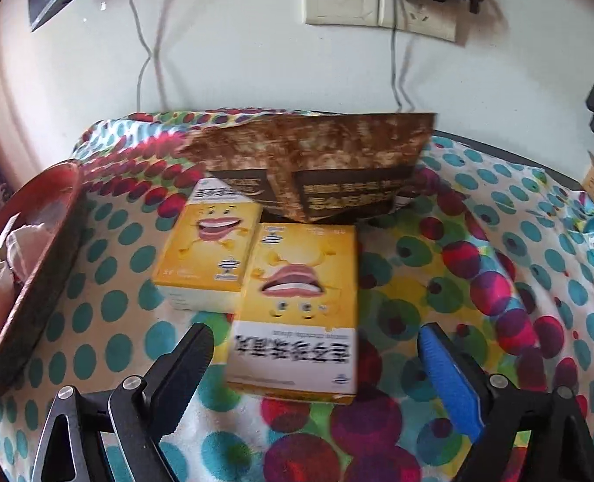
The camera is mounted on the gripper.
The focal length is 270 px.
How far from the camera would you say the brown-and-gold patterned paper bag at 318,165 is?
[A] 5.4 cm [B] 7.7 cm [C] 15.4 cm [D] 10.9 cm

[D] 10.9 cm

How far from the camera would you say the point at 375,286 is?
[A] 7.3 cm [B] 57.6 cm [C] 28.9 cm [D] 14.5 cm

[D] 14.5 cm

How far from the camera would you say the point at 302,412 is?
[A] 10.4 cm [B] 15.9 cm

[A] 10.4 cm

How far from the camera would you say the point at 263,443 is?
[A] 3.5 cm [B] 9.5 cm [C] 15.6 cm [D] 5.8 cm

[B] 9.5 cm

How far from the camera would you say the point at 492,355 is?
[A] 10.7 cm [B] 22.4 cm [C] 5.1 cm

[A] 10.7 cm

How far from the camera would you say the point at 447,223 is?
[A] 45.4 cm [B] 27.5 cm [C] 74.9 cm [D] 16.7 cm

[D] 16.7 cm

